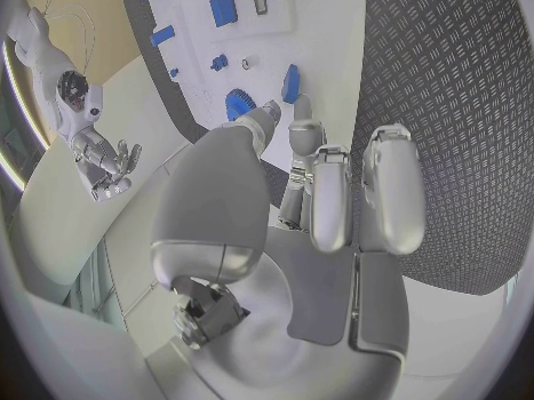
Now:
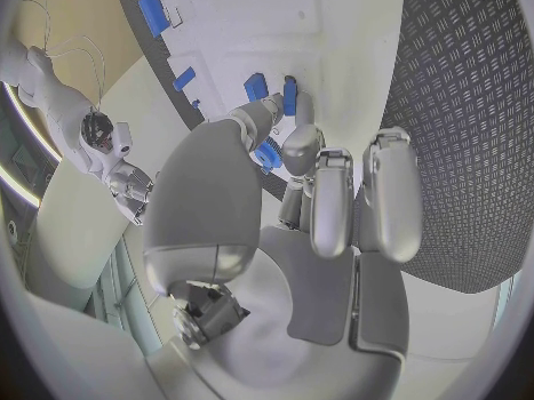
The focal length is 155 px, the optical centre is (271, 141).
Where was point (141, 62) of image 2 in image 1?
[137, 60]
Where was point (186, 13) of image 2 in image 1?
out of view
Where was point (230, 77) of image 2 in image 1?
[204, 21]
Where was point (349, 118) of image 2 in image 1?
[325, 14]
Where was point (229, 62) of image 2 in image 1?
[203, 1]
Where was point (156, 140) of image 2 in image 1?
[145, 142]
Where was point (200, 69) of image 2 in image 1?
[179, 23]
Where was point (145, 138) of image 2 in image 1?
[134, 139]
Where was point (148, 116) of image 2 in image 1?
[138, 116]
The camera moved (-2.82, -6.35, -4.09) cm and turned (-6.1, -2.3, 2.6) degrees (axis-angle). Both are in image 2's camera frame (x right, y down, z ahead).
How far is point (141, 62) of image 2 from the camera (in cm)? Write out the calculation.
In image 1: (137, 60)
Lens distortion: too large to triangulate
Estimated depth ≈ 106.8 cm
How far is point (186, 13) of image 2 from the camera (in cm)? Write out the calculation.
In image 1: out of view, so can't triangulate
Estimated depth ≈ 14.3 cm
